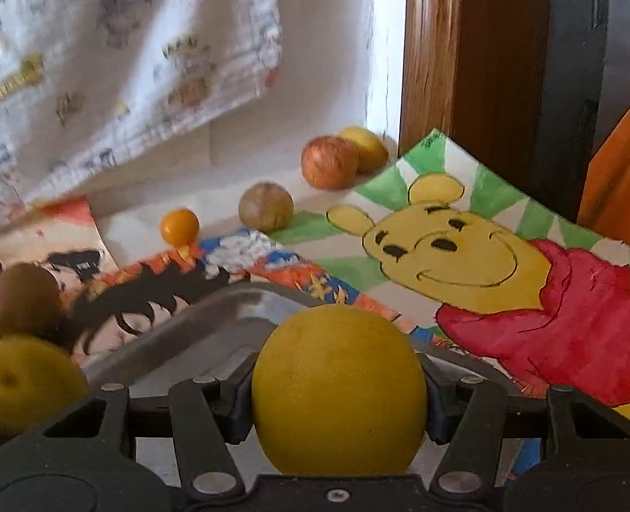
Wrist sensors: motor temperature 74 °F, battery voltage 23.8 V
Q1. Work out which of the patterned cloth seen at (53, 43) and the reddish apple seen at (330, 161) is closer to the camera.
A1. the patterned cloth

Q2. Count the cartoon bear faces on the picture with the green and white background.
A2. There is one bear face.

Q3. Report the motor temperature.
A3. The motor temperature is 74 °F.

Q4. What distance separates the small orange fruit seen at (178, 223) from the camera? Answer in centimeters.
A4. 34 cm

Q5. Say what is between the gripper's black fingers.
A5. A round yellow fruit

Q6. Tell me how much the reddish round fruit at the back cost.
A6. Can't tell from the photo

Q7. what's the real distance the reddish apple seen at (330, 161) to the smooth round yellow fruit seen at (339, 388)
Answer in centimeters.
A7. 36 cm

